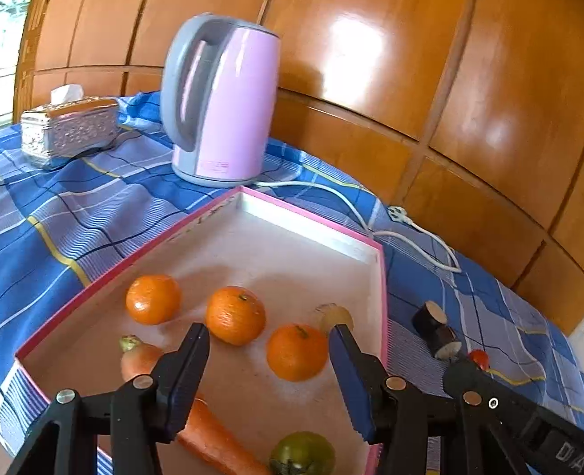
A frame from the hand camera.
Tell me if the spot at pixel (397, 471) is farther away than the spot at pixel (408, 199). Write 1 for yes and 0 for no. 0
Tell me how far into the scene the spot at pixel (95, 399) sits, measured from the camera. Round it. around 6 centimetres
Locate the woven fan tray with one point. woven fan tray not visible
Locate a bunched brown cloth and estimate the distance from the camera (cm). not in this picture
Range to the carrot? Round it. around 9 centimetres
